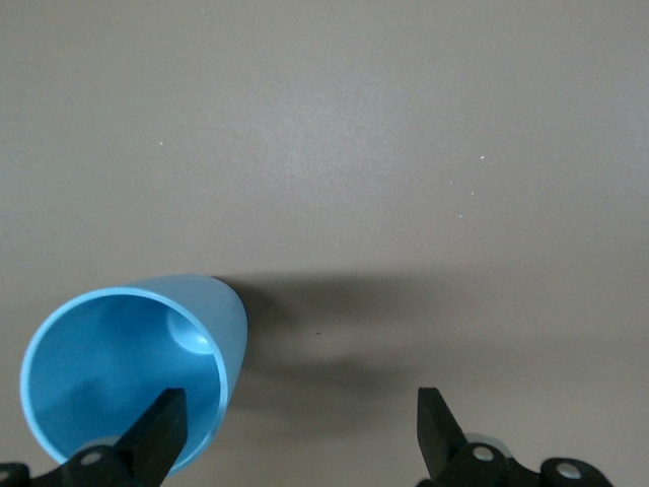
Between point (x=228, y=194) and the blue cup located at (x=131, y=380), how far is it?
Approx. 118 millimetres
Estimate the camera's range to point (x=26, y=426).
Approx. 257 millimetres
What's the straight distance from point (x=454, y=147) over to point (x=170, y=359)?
Approx. 216 millimetres
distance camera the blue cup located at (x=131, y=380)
Approx. 208 millimetres
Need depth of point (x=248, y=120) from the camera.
Approx. 237 millimetres
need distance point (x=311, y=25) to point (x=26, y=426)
Approx. 313 millimetres
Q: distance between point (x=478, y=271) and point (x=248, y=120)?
Approx. 172 millimetres
